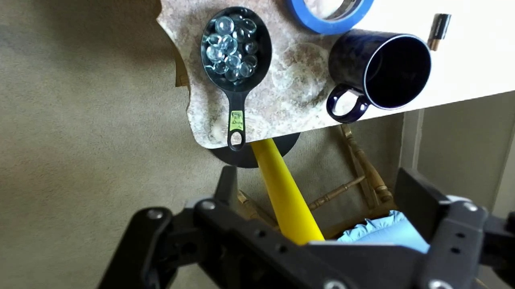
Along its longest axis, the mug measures 11.6cm.
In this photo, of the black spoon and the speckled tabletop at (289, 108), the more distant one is the speckled tabletop.
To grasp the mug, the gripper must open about 8.1cm.
